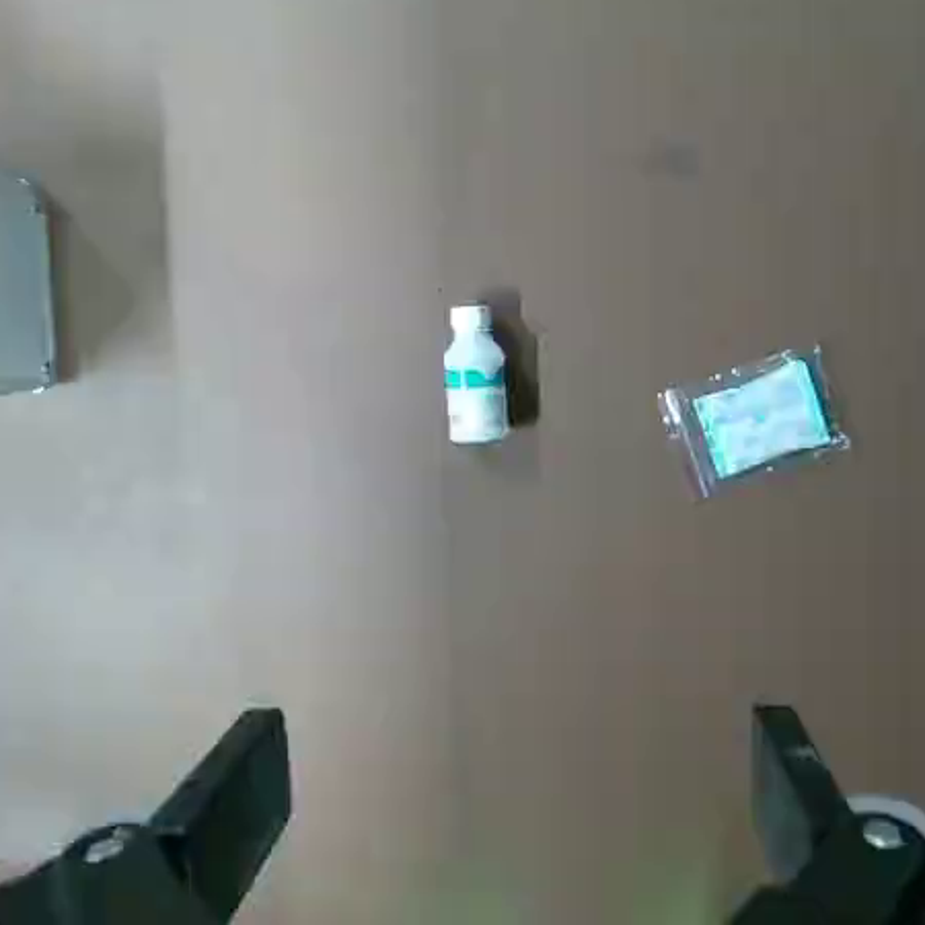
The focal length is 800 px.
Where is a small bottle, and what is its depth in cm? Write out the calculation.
Location: (473, 358)
Edge pixels: (471, 304), (479, 442)
Span in pixels = sqrt((479 - 471)^2 + (442 - 304)^2) = 138 px
Physical span: about 10.0 cm
Distance from the camera = focal length * physical span / span in pixels = 800 * 10.0 / 138 = 58.0 cm
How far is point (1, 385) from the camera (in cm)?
56.8
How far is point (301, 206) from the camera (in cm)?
60.7
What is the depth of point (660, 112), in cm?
58.3
